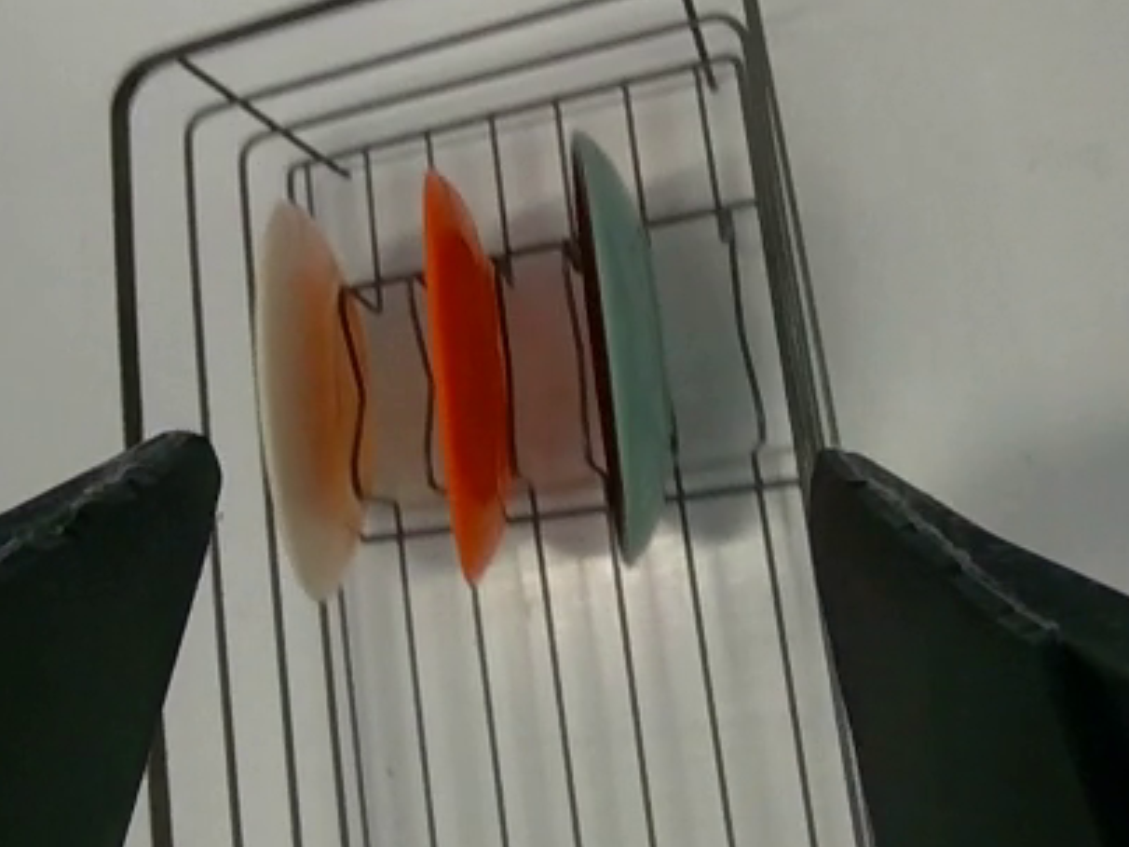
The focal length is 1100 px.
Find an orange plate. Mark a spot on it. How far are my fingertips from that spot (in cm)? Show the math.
Where the fingertips would meet: pixel (505, 465), depth ≈ 14.9 cm
Orange plate: pixel (459, 275), depth ≈ 34.9 cm
Ahead = object depth - fingertip depth = 34.9 - 14.9 = 20.0 cm
Right of the fingertips ≈ -2.3 cm
Down from the fingertips ≈ -3.8 cm
Total distance = sqrt(ahead^2 + right^2 + down^2) = sqrt(20.0^2 + (-2.3)^2 + (-3.8)^2) = 20.5 cm
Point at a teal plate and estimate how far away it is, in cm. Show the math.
Position in the image: (610, 233)
Edges: (605, 154), (649, 538)
Apparent size = sqrt((649 - 605)^2 + (538 - 154)^2) = 387 px
Actual size ≈ 12.7 cm
Distance from the camera = focal length * actual size / apparent size = 1100 * 12.7 / 387 = 36.1 cm
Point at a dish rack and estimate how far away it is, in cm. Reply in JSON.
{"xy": [560, 778], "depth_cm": 44.2}
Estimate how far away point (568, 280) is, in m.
0.47
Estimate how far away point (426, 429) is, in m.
0.47
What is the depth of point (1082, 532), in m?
0.39
